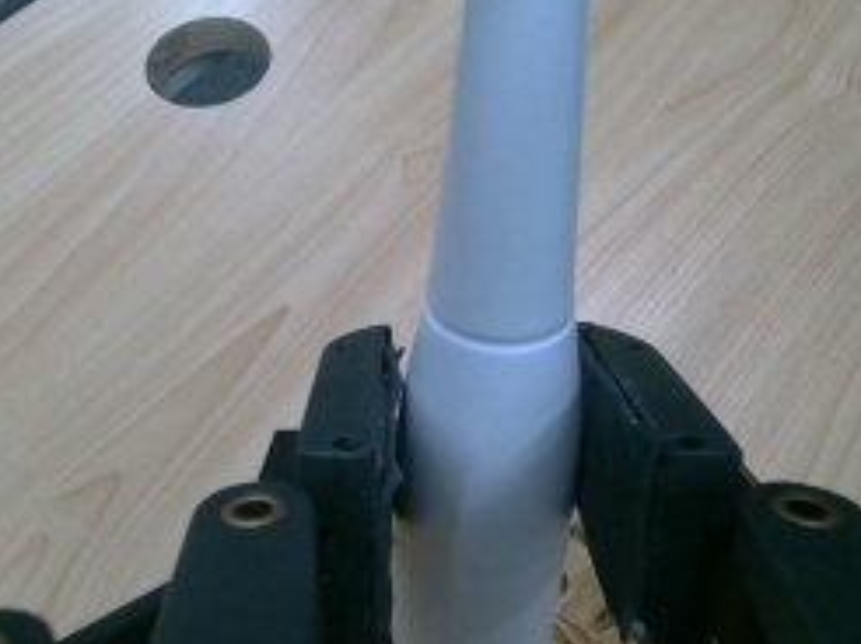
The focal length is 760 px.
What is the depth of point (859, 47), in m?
0.293
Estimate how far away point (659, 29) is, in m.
0.300
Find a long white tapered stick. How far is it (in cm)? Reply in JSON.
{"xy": [491, 372], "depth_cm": 8.3}
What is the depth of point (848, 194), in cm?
26.1
